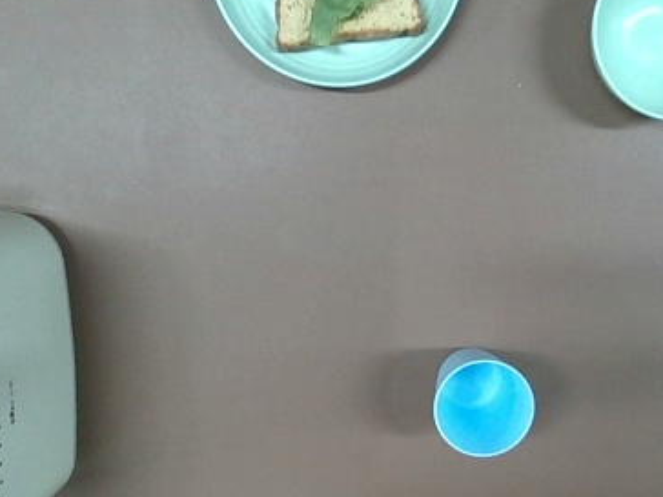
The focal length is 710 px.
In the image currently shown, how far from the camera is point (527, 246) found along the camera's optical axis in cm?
59.1

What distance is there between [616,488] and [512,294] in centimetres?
20.6

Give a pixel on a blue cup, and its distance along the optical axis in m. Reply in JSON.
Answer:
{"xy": [483, 406], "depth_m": 0.588}

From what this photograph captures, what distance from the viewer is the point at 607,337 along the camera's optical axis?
1.946 ft

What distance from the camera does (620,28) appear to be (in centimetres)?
55.5

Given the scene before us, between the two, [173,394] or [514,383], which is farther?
[173,394]

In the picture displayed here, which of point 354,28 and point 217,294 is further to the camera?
point 217,294

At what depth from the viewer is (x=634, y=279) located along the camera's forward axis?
587 mm

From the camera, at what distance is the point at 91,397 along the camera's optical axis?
24.91 inches

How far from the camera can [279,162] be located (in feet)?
1.97

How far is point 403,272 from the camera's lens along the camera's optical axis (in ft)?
1.97

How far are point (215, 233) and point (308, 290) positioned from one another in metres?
0.09

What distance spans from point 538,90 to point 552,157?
5.6 cm

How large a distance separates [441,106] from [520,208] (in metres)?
0.11

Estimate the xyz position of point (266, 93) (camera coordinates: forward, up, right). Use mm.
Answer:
(596, 126, -51)

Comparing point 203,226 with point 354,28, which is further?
point 203,226

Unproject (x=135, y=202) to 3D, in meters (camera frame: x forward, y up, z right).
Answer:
(0.613, 0.037, -0.163)

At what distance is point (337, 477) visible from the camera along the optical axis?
24.56 inches
